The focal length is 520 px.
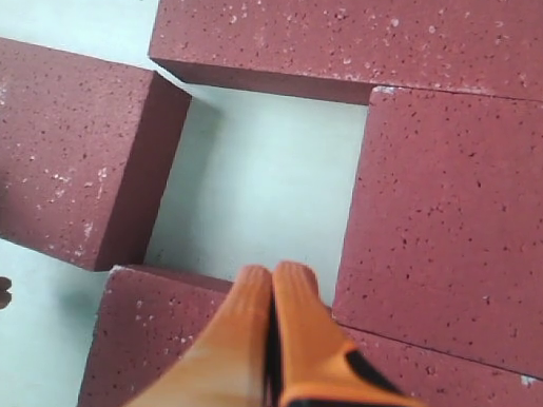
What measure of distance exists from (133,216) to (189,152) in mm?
56

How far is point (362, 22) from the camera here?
0.261m

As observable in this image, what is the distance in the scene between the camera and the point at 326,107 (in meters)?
0.307

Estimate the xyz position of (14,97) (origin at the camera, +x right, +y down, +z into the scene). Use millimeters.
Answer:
(-160, -66, 325)

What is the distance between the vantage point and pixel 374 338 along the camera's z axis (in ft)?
0.810

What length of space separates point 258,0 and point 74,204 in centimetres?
15.7

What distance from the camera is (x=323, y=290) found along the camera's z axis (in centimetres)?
30.1

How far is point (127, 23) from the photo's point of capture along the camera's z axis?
1.178ft

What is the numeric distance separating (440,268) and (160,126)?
0.176 meters

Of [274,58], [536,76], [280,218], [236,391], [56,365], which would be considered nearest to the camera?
[236,391]

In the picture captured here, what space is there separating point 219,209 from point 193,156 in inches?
1.53

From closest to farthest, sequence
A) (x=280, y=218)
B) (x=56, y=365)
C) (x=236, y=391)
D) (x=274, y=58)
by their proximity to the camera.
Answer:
(x=236, y=391), (x=274, y=58), (x=280, y=218), (x=56, y=365)

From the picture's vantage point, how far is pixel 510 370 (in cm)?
22.9

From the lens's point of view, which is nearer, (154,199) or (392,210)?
(392,210)

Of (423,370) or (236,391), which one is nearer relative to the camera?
(236,391)

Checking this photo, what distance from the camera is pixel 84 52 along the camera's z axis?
0.367 metres

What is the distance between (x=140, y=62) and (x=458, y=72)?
21.1cm

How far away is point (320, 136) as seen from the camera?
308 mm

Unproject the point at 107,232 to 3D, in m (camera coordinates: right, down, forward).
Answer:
(-0.093, 0.016, 0.298)

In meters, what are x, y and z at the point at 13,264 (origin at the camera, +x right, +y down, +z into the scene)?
(-0.182, 0.042, 0.377)

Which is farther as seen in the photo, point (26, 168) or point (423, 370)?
point (26, 168)

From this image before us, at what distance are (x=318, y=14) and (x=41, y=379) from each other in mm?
295

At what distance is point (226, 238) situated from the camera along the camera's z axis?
322mm
